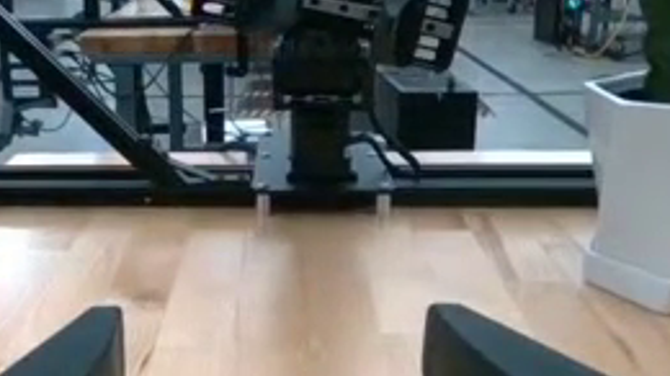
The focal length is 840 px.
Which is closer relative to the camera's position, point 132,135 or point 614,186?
point 614,186

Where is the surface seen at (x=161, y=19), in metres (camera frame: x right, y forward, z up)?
(-0.421, 1.979, 0.405)

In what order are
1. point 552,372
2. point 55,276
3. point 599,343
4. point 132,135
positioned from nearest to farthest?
point 552,372
point 599,343
point 55,276
point 132,135

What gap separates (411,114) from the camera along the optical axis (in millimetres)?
2373

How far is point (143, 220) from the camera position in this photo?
73.1 cm

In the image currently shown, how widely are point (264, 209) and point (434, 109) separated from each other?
67.34 inches

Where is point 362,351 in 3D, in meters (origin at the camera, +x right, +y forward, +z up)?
(0.015, 0.523, -0.101)

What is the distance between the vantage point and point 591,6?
491.2 cm

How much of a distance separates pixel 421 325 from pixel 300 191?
0.221m

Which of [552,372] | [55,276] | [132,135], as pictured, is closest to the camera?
[552,372]

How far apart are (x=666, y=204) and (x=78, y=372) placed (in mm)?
534

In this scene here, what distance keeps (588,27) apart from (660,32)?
4.610m

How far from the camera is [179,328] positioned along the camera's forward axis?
1.759ft

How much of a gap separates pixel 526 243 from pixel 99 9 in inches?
67.57

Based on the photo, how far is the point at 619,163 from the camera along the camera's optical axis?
574 mm

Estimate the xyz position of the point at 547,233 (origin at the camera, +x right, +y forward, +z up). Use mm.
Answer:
(172, 726, -38)

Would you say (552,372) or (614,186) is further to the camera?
(614,186)

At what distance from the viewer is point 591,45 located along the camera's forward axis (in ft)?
16.241

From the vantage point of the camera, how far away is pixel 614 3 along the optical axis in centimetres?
488.4

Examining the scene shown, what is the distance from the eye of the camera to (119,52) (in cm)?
181.9

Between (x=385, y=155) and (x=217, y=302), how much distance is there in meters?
0.282

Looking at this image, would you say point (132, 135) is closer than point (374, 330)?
No

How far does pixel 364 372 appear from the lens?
1.636 ft
